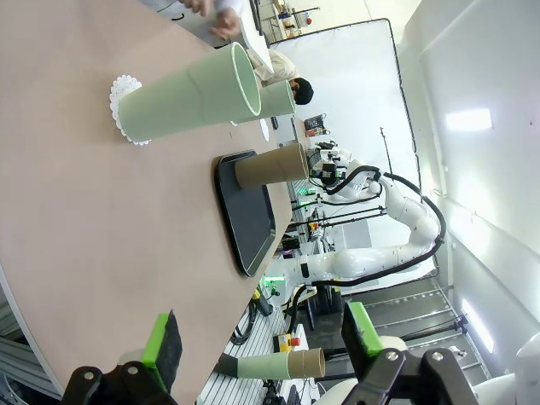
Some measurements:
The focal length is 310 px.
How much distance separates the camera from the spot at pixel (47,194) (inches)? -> 8.4 in
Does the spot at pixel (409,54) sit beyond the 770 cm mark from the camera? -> No
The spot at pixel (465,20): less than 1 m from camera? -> No
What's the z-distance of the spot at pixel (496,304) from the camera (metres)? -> 2.839 m
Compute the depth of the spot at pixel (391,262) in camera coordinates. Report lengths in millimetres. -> 1111 mm
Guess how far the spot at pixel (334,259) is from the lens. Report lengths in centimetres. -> 111.9 cm
